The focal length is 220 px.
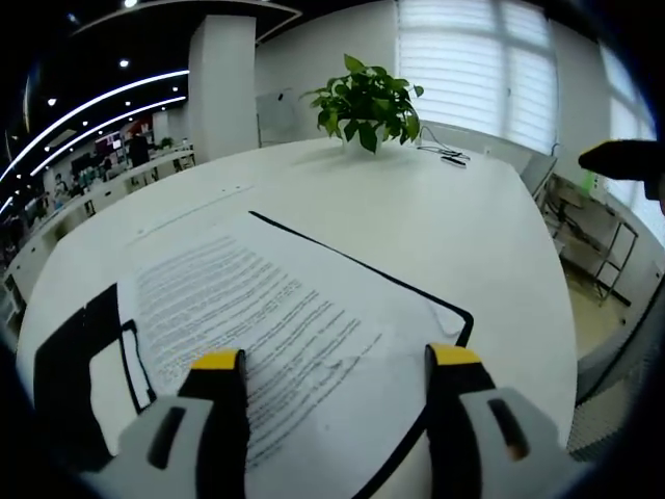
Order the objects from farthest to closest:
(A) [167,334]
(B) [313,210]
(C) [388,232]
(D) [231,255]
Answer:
(B) [313,210] → (C) [388,232] → (D) [231,255] → (A) [167,334]

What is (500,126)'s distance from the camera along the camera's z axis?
4.471ft

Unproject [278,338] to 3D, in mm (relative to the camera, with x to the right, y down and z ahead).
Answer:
(-36, 57, 128)

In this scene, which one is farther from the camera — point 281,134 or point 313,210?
point 281,134

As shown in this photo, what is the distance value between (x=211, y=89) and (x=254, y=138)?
3.125 feet

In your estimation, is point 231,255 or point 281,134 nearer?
point 231,255

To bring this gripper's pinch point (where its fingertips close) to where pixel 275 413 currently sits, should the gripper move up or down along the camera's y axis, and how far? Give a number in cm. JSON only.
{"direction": "down", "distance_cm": 2.7}

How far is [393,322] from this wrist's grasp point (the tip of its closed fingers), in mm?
43

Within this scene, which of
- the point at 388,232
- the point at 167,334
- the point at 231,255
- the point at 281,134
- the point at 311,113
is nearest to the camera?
the point at 167,334

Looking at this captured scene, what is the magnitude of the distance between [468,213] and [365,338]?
29.8 centimetres

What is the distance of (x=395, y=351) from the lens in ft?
0.387

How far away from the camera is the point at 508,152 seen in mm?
1430

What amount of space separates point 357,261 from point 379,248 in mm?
33

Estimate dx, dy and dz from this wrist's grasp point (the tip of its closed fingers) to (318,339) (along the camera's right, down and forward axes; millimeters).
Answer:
(-14, -2, 12)

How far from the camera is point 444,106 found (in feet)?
5.294

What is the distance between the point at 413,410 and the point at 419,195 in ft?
1.159

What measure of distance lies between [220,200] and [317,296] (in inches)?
12.70

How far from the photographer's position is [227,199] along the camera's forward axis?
37.4 centimetres

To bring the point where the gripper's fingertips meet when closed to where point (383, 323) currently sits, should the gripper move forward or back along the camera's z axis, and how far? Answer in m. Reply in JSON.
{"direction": "forward", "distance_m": 0.021}

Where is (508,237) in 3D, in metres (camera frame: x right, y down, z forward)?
(0.260, -0.017, 0.251)

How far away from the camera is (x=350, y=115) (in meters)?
0.589

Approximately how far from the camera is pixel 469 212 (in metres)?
0.318

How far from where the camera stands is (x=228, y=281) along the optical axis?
173 mm

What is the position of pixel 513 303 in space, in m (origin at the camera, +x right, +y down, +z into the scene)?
(0.171, 0.051, 0.152)

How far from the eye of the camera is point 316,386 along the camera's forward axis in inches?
4.01

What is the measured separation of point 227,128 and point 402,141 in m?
2.384

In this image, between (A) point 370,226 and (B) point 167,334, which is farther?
(A) point 370,226
